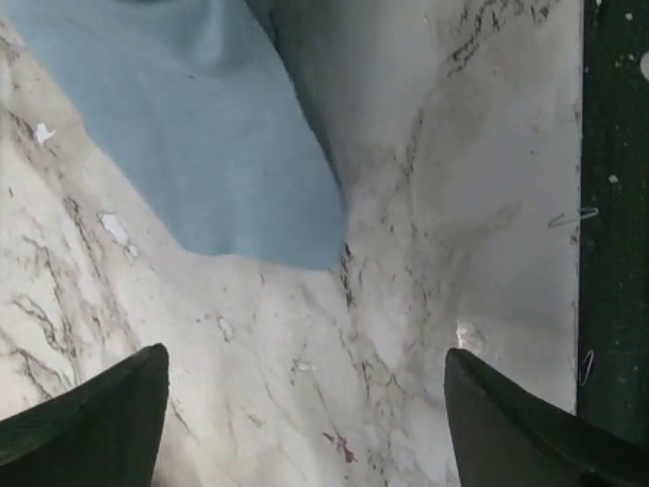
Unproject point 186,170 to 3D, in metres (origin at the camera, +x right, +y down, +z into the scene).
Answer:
(-0.043, -0.022, 0.179)

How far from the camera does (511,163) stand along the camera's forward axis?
0.150 m

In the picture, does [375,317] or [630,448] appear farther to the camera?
[375,317]

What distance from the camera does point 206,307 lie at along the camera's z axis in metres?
0.200

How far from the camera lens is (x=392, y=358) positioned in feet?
0.585

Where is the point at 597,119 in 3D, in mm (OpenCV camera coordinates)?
(67, -30, 141)

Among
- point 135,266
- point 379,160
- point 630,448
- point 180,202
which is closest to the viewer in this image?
point 630,448

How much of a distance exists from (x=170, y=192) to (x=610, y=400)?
14.7 centimetres

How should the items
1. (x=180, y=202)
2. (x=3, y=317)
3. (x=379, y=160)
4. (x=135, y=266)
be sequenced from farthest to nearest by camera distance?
(x=3, y=317) → (x=135, y=266) → (x=180, y=202) → (x=379, y=160)

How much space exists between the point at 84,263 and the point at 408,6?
0.484 feet

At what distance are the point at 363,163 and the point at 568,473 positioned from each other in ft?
0.361

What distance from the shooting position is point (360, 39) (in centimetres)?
15.6

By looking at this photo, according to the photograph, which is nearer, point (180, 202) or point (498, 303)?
point (498, 303)

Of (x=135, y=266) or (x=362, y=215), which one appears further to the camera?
(x=135, y=266)

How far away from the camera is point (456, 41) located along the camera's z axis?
14.7 centimetres

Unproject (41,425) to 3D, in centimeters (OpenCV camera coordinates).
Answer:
(-4.6, 3.0, 9.1)

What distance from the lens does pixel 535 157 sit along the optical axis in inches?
5.79

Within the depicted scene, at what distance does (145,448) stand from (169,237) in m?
0.086

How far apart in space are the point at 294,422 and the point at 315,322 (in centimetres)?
4.2

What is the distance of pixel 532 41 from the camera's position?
5.53 inches

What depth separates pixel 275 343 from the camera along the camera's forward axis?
0.194m

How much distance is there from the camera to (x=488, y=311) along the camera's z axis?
163 millimetres

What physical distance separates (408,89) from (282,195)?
0.048 m
